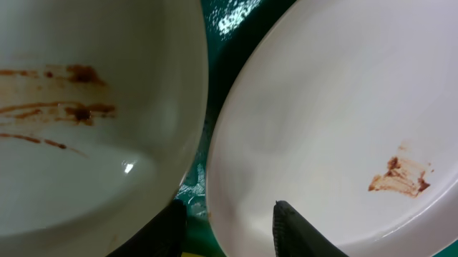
Are my fingertips within 33 millimeters of the plate located at (334, 142)? Answer yes or no.
No.
